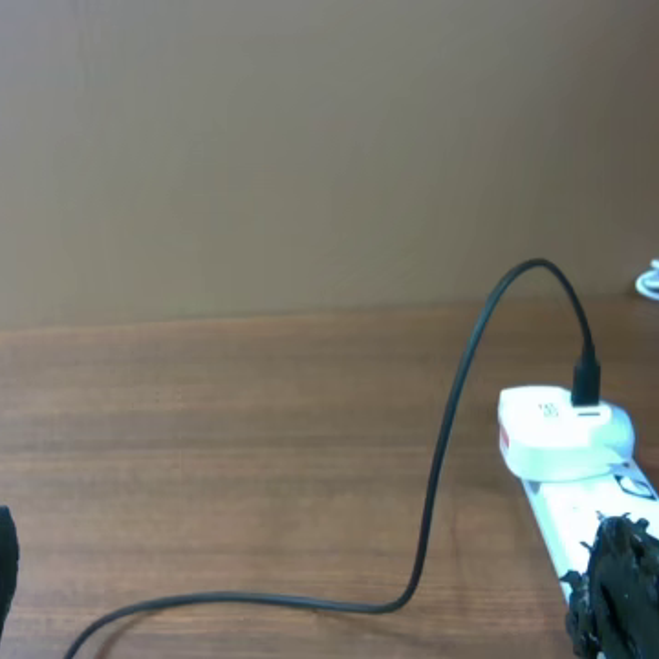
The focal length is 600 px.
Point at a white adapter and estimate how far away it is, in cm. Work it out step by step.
Position in the image: (568, 445)
Edge pixels: (531, 505), (632, 458)
Size in the image = sqrt((632 - 531)^2 + (505 - 458)^2) = 111 px
Real size: about 6.2 cm
Depth = focal length * real size / size in the image = 600 * 6.2 / 111 = 33.5 cm
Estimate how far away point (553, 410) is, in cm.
33.8
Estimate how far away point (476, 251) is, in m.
0.605
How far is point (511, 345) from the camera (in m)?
0.529
